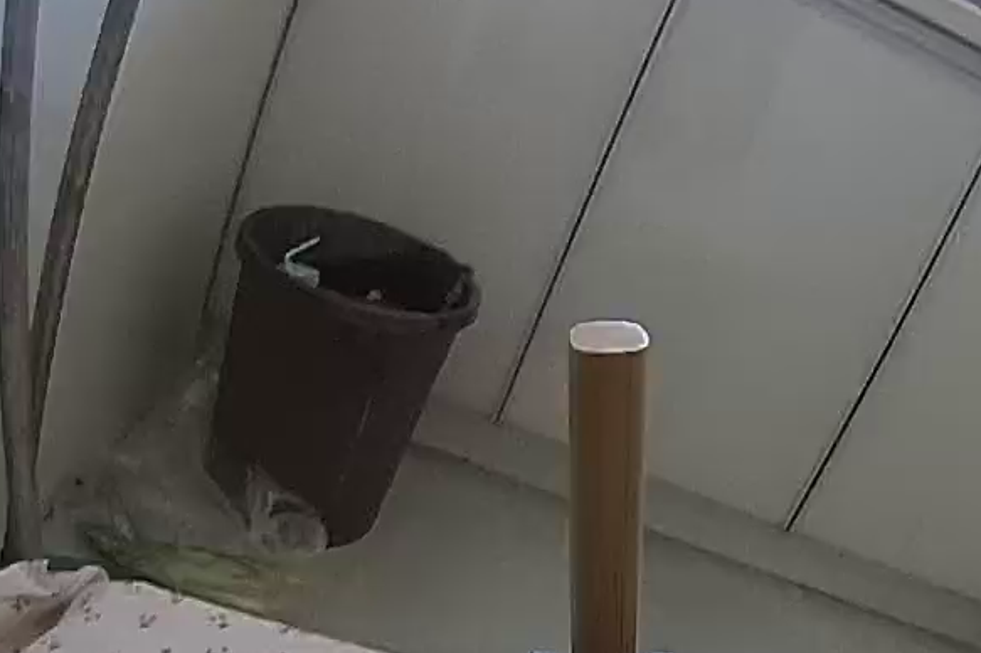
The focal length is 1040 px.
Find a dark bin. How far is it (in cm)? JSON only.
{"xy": [334, 362], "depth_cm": 95.8}
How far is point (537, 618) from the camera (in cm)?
113.5
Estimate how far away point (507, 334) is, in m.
1.245
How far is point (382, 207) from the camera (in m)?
1.179
